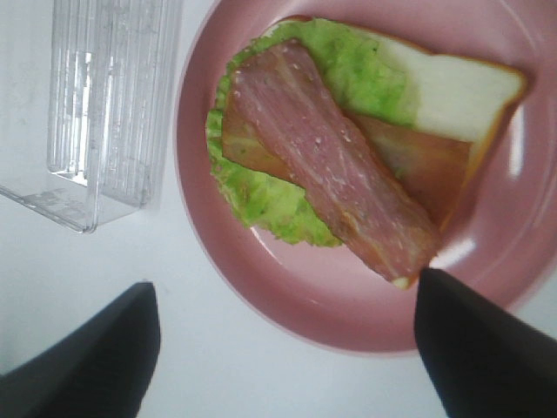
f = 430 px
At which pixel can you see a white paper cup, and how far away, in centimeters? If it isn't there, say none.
none
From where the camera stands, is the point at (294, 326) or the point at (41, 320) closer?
point at (294, 326)
